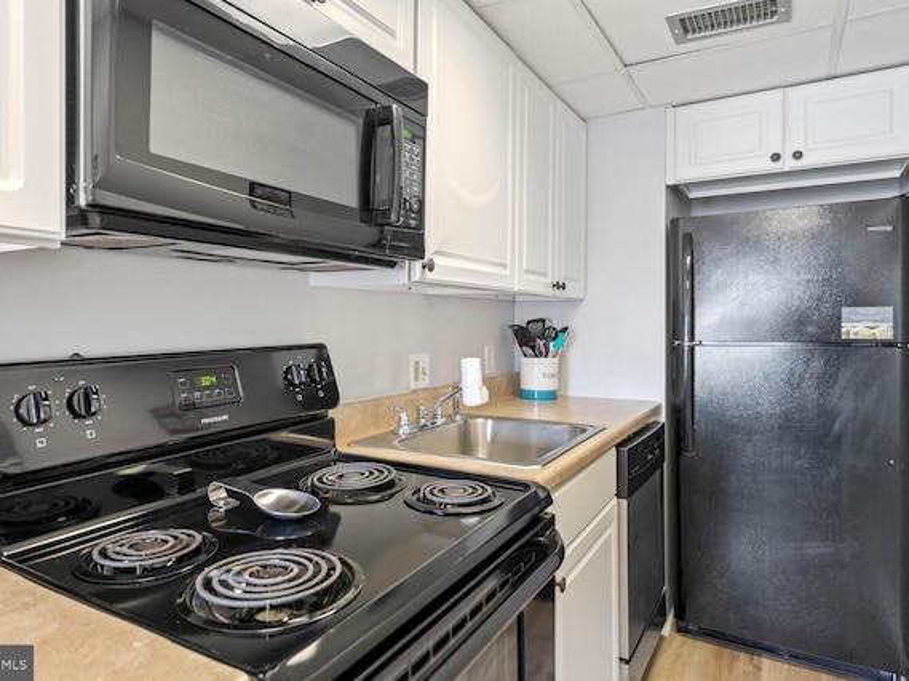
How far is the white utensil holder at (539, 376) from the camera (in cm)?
252.0
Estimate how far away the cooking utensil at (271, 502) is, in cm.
108.8
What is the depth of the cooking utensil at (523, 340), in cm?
259.2
